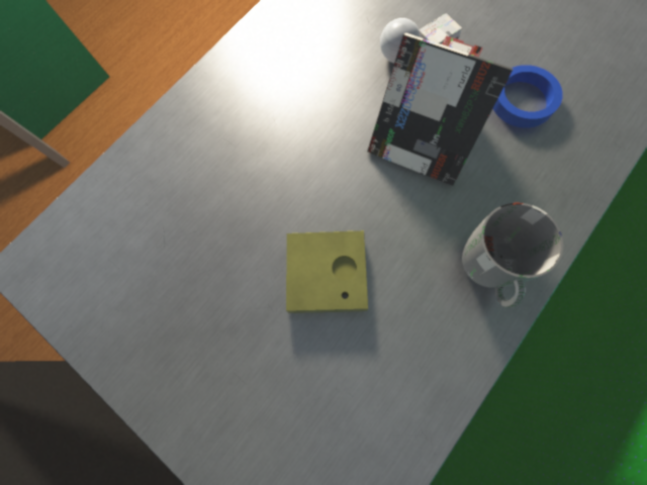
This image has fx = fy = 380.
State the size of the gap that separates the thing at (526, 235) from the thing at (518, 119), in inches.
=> Roughly 7.4in
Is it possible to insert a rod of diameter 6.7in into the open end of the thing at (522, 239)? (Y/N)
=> N
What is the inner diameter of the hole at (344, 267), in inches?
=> Roughly 1.4in
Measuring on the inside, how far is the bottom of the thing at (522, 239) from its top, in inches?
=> Roughly 4.0in
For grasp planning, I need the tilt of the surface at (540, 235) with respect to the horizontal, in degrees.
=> Roughly 88°
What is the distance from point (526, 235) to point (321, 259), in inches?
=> Roughly 10.9in
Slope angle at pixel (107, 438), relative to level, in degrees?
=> Roughly 90°
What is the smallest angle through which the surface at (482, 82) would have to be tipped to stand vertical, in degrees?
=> Roughly 34°
